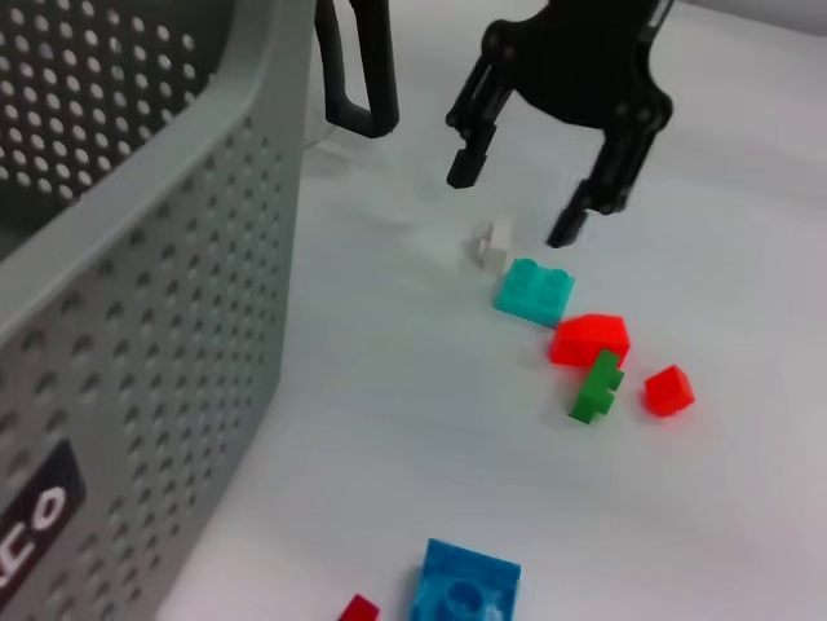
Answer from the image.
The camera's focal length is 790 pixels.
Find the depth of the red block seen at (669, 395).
About 0.323 m
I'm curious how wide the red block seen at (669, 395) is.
About 0.019 m
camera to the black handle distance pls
About 0.414 m
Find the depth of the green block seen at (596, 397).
About 0.314 m
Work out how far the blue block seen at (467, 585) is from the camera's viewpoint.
About 0.252 m
